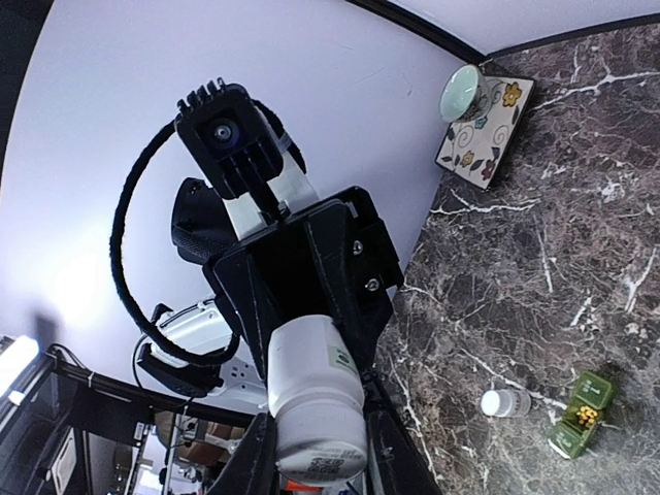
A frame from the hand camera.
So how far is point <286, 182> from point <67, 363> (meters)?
0.865 m
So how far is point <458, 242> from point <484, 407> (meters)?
0.313 m
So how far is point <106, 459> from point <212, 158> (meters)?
6.510 m
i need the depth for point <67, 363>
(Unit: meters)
0.698 m
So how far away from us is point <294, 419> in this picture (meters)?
0.084 m
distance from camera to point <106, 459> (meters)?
4.376 m
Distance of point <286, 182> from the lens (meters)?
0.185 m
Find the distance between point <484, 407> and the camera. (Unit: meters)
0.340 m
